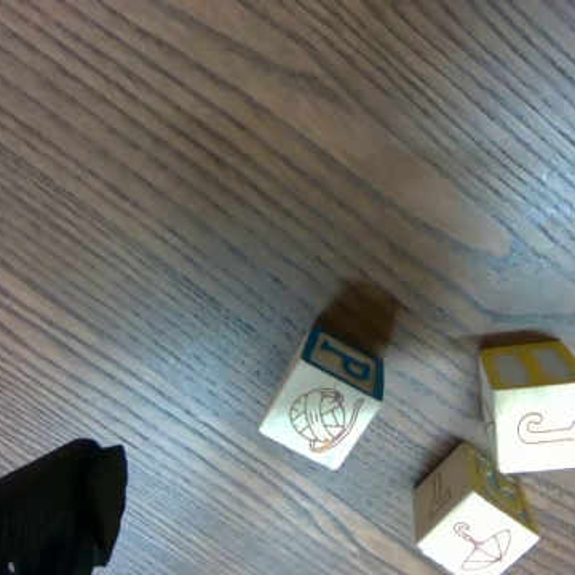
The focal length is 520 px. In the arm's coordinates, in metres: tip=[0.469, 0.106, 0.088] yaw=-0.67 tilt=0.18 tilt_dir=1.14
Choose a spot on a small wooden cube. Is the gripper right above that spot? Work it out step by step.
Small wooden cube: pixel (475, 518)
Going straight down, the gripper lands at: (369, 310)
Offset right in the picture ~ 0.038 m
Offset up in the picture ~ -0.062 m
Picture right, in the arm's axes = (cos(yaw), sin(yaw)) = (cos(-0.67), sin(-0.67)) = (0.784, -0.621)
Picture up, in the arm's axes = (-sin(yaw), cos(yaw)) = (0.621, 0.784)
Move = offset right * picture right + offset up * picture up = 0.038 * (0.784, -0.621) + (-0.062) * (0.621, 0.784) = (-0.009, -0.072) m
Goal = tip + move = (0.469, 0.106) + (-0.009, -0.072) = (0.460, 0.034) m
Length of the move = sqrt((-0.009)**2 + (-0.072)**2) = 0.073 m
Lined up (within 0.02 m)? 0.073 >= 0.02, so no
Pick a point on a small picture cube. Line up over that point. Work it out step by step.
Small picture cube: pixel (325, 401)
Going straight down, the gripper lands at: (369, 310)
Offset right in the picture ~ -0.012 m
Offset up in the picture ~ -0.020 m
Picture right, in the arm's axes = (cos(yaw), sin(yaw)) = (cos(-0.67), sin(-0.67)) = (0.784, -0.621)
Picture up, in the arm's axes = (-sin(yaw), cos(yaw)) = (0.621, 0.784)
Move = offset right * picture right + offset up * picture up = -0.012 * (0.784, -0.621) + (-0.020) * (0.621, 0.784) = (-0.022, -0.008) m
Goal = tip + move = (0.469, 0.106) + (-0.022, -0.008) = (0.447, 0.098) m
Length of the move = sqrt((-0.022)**2 + (-0.008)**2) = 0.023 m
Lined up already (within 0.02 m)? 0.023 >= 0.02, so no
